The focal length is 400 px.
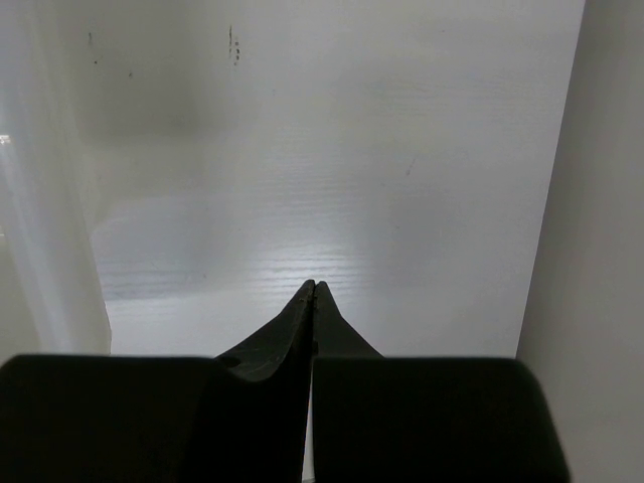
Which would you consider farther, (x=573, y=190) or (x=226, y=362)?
(x=573, y=190)

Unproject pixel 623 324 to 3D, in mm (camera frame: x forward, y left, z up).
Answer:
(282, -211, -62)

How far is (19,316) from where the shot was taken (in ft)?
0.754

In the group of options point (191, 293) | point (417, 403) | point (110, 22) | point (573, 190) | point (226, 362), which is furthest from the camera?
point (573, 190)

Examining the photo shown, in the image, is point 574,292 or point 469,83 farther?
point 574,292

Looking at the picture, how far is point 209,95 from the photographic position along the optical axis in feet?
0.720

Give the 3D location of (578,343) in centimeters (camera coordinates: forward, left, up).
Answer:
(31.7, -20.1, -8.5)

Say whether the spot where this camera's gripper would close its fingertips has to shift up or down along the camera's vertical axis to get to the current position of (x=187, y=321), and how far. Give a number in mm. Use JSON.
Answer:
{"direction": "down", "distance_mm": 35}

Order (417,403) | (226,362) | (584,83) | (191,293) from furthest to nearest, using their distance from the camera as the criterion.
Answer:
1. (584,83)
2. (191,293)
3. (226,362)
4. (417,403)

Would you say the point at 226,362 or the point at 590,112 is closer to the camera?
the point at 226,362

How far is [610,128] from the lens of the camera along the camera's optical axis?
0.276 m

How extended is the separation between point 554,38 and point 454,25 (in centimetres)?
7.6

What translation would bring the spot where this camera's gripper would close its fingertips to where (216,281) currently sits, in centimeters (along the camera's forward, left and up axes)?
(10.6, 6.8, -0.8)

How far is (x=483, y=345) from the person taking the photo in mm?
336

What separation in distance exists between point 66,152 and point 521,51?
0.929 ft

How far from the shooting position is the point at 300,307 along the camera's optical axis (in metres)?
0.113

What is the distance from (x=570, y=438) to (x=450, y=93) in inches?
11.96

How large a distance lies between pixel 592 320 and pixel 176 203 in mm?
315

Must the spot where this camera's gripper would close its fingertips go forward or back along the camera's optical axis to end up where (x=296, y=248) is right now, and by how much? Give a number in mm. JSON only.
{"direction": "forward", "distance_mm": 113}

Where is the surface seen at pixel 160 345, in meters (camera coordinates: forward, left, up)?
(0.259, 0.113, -0.071)

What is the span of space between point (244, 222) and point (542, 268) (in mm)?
244

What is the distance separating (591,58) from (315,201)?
0.218m

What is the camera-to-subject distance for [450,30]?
0.242 meters

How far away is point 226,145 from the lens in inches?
9.07

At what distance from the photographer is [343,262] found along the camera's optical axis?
10.83 inches

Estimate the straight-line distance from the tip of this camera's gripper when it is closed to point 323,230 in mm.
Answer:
117

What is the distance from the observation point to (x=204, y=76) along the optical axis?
21.6cm
